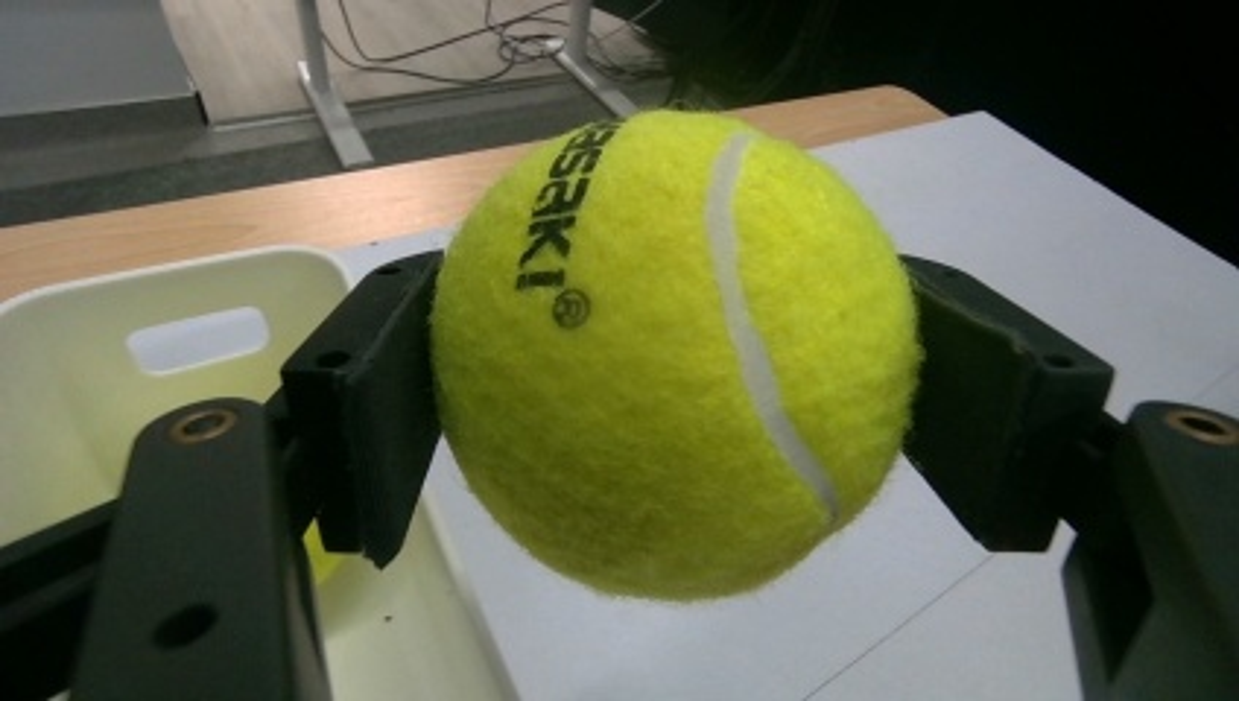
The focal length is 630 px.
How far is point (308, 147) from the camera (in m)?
1.542
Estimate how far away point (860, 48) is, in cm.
148.3
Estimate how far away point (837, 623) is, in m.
0.248
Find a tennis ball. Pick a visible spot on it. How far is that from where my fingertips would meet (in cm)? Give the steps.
Where the fingertips would meet: at (676, 387), depth ≈ 11.2 cm
Tennis ball: at (676, 351), depth ≈ 7.1 cm
Ahead = object depth - fingertip depth = 7.1 - 11.2 = -4.1 cm
Right of the fingertips ≈ -0.4 cm
Down from the fingertips ≈ -0.6 cm
Distance = √(ahead² + right² + down²) = √((-4.1)² + (-0.4)² + (-0.6)²) = 4.2 cm
